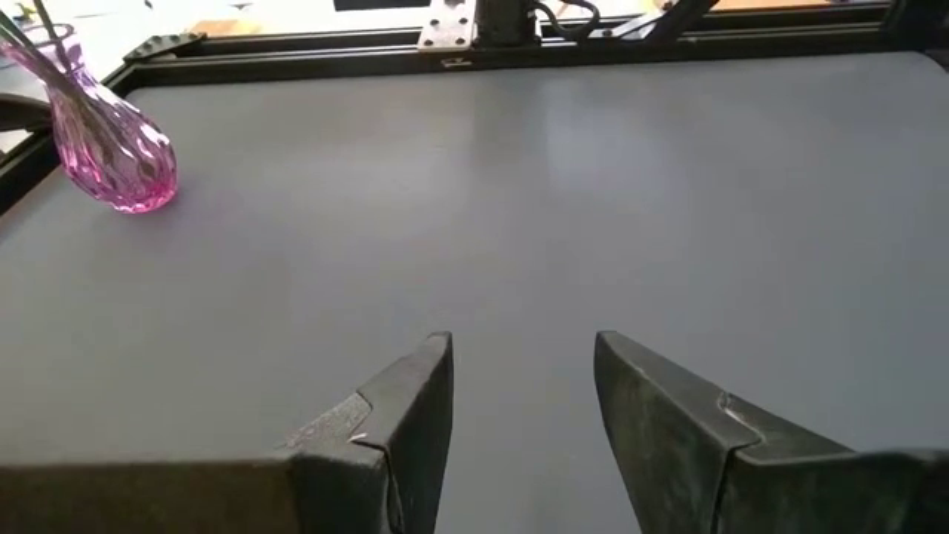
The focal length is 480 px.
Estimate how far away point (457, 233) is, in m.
0.29
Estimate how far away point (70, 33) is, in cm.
27.6
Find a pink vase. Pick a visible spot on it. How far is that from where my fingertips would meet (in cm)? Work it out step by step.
Where the fingertips would meet: pixel (524, 355), depth ≈ 11.0 cm
Pink vase: pixel (116, 155), depth ≈ 29.7 cm
Ahead = object depth - fingertip depth = 29.7 - 11.0 = 18.7 cm
Right of the fingertips ≈ -23.7 cm
Down from the fingertips ≈ -9.2 cm
Distance = √(ahead² + right² + down²) = √(18.7² + (-23.7)² + (-9.2)²) = 31.6 cm
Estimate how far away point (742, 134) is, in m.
0.35
